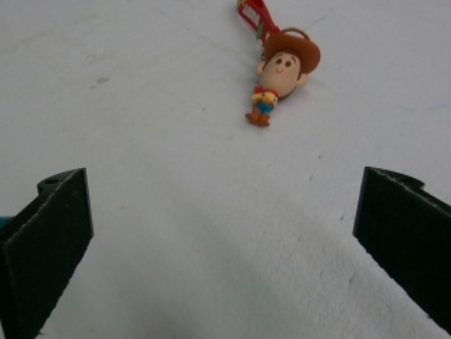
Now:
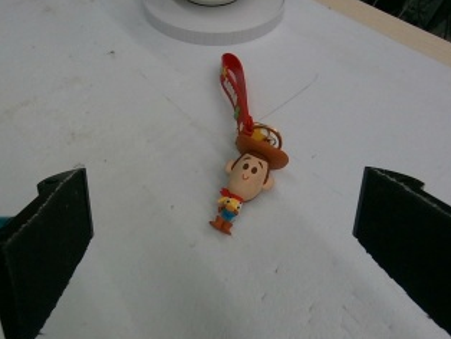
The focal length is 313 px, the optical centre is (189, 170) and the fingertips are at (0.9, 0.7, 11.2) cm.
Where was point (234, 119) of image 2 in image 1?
[257, 39]
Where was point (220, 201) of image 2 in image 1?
[254, 98]
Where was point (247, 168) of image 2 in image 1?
[281, 63]
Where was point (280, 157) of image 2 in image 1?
[313, 51]
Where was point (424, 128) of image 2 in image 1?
[443, 46]
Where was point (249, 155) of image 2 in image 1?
[281, 53]
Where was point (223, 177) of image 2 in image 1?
[253, 81]
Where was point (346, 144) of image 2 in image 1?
[370, 59]
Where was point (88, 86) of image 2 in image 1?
[105, 21]
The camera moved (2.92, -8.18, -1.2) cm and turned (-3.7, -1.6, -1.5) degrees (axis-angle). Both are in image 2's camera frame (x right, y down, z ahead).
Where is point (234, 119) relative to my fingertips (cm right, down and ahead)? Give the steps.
Match in image 1: (257, 39)
Lens distortion: small
Without the rotation = (257, 39) rotated by (3.7, 1.6, 1.5) degrees = (272, 16)
Parallax in y = 16 - 119 = -103 px
Pixels from centre = 16 - 170 = -154 px
Depth = (focal length * move down - pixels from centre * move ahead) / parallax = (313 * (-8.18) - (-154) * (-1.2)) / (-103) = (-2560.34 - 184.8) / (-103) = -2745.14 / (-103) = 26.7 cm
Right of the camera = (x - centre x) * depth / focal length = (234 - 189) * 26.7 / 313 = 3.8 cm
Down from the camera = (y - centre y) * depth / focal length = (119 - 170) * 26.7 / 313 = -4.4 cm
Offset = (right, down, depth) - fingertips = (3.8, -4.4, 26.7) - (0.9, 0.7, 11.2) = (2.9, -5.1, 15.5) cm
Between the fingers? no
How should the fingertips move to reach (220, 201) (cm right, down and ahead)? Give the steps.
Match in image 1: (254, 98)
Lens distortion: small
Without the rotation = (254, 98) rotated by (3.7, 1.6, 1.5) degrees = (267, 78)
Parallax in y = 78 - 201 = -123 px
Pixels from centre = 78 - 170 = -92 px
Depth = (focal length * move down - pixels from centre * move ahead) / parallax = (313 * (-8.18) - (-92) * (-1.2)) / (-123) = (-2560.34 - 110.4) / (-123) = -2670.74 / (-123) = 21.7 cm
Right of the camera = (x - centre x) * depth / focal length = (220 - 189) * 21.7 / 313 = 2.1 cm
Down from the camera = (y - centre y) * depth / focal length = (201 - 170) * 21.7 / 313 = 2.1 cm
Offset = (right, down, depth) - fingertips = (2.1, 2.1, 21.7) - (0.9, 0.7, 11.2) = (1.2, 1.4, 10.5) cm
Between the fingers? no
